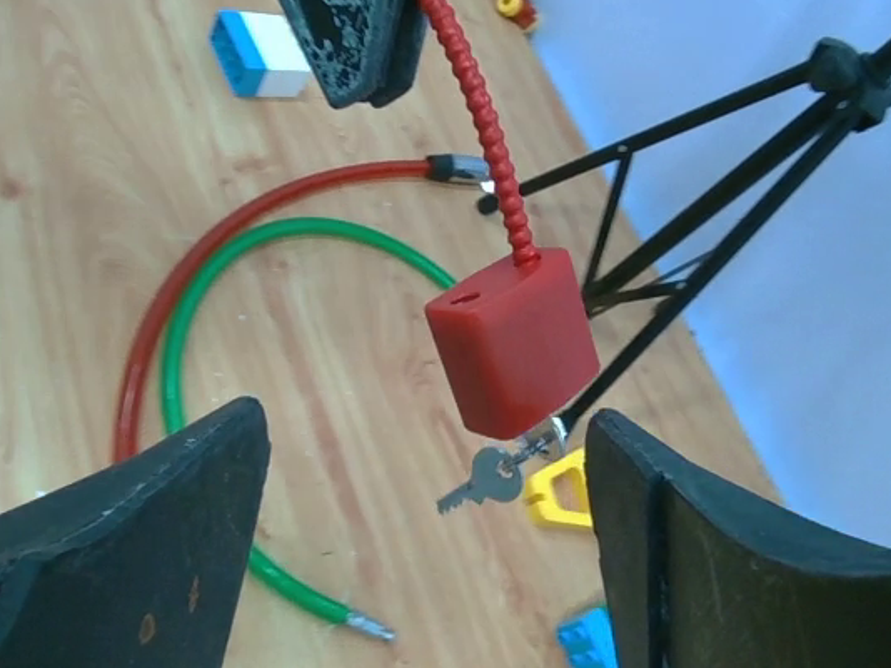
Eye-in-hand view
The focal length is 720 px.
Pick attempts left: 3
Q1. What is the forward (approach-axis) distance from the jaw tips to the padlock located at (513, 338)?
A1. 0.7cm.

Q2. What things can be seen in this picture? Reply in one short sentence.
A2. There is a red padlock with a key, a red cable, a green cable, a black metal stand, and some blue, white and yellow objects on a wooden surface.

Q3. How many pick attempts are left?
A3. 3 pick attempts

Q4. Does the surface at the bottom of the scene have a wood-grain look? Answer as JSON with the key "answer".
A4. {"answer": "yes"}

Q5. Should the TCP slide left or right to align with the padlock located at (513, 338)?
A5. Right.

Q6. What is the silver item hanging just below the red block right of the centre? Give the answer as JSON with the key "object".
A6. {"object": "key"}

